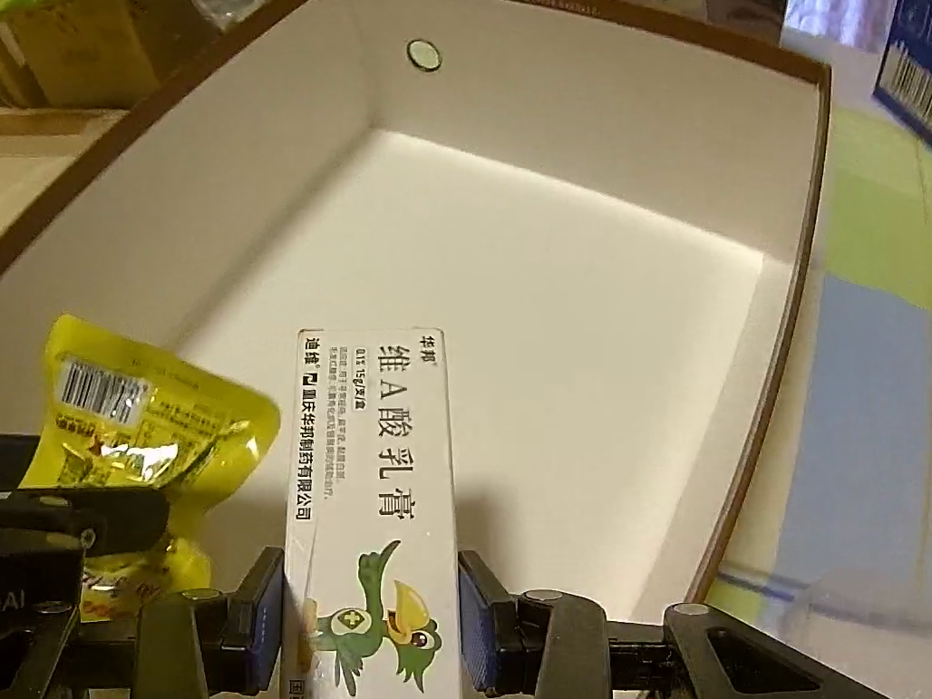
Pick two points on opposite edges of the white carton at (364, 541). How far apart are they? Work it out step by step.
True size ≈ 3.3 cm
Opposite edges: (286, 543), (455, 539)
Size in pixels = √((455 - 286)² + (543 - 539)²) = 169 px
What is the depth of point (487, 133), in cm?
33.9
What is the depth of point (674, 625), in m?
0.082
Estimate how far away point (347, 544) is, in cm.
13.0
